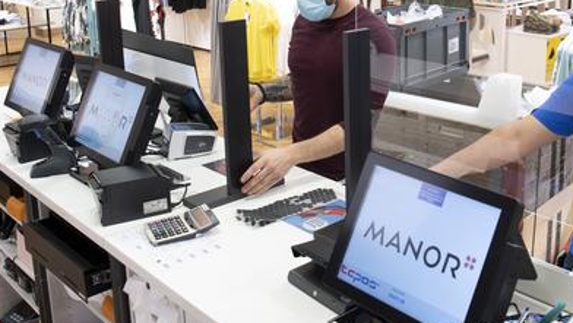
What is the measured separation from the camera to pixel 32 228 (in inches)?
107

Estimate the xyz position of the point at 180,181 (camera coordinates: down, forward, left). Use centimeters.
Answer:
(7, 267, 35)

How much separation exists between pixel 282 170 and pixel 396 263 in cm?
104

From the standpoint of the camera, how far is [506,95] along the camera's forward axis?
2.11m

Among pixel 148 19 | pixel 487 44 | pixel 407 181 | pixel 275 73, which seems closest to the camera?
pixel 407 181

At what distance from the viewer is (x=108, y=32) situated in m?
3.20

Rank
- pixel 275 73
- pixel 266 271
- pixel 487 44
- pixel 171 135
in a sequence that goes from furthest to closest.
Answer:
pixel 275 73, pixel 171 135, pixel 487 44, pixel 266 271

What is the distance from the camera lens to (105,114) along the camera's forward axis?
2675mm

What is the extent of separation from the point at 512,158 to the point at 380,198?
0.59m

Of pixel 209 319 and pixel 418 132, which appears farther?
pixel 418 132

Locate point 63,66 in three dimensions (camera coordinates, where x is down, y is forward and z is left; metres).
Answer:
(-0.38, 3.16, 0.88)

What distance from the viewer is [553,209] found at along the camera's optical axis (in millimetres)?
1963

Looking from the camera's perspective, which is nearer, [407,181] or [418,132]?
[407,181]

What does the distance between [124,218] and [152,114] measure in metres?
0.33

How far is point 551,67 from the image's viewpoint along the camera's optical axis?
211 centimetres

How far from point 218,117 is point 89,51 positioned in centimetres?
154

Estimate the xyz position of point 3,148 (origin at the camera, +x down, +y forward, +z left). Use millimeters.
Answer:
(-53, 3121, 1085)

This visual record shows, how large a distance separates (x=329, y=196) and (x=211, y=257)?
1.73ft

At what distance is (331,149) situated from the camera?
2.59m

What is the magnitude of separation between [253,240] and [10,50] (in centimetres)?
896

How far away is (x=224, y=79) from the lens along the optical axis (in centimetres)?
241

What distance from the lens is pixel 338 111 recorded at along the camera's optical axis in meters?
2.70

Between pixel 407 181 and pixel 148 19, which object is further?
pixel 148 19
